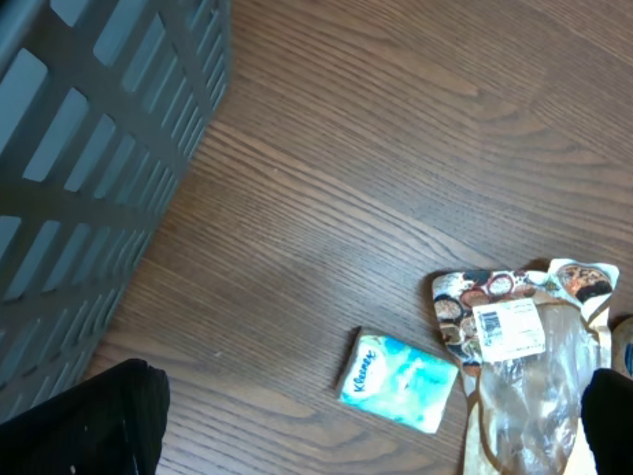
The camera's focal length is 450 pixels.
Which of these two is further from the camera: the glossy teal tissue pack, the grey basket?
The glossy teal tissue pack
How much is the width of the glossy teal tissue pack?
Around 2.0 inches
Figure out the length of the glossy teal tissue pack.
Around 2.9 inches
